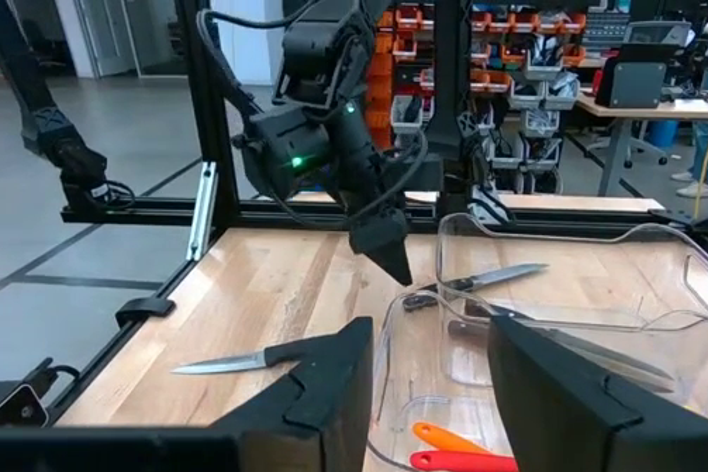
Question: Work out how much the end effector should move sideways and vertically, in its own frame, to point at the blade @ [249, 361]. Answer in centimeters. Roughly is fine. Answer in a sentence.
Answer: The sideways and vertical offset from the gripper's axis to the blade @ [249, 361] is 15 cm left and 21 cm down.

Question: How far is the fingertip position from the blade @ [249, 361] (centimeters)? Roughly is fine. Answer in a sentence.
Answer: Measured from the fingertips, the blade @ [249, 361] is 39 cm away.

